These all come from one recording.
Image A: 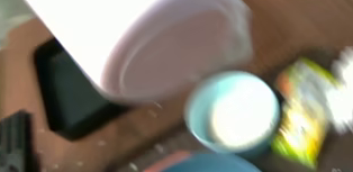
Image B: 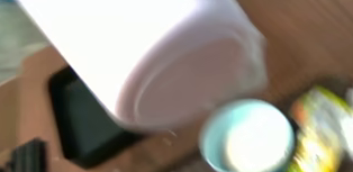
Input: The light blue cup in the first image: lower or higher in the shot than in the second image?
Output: higher
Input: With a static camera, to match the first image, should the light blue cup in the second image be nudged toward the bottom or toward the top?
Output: toward the top
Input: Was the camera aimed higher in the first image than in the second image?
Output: no
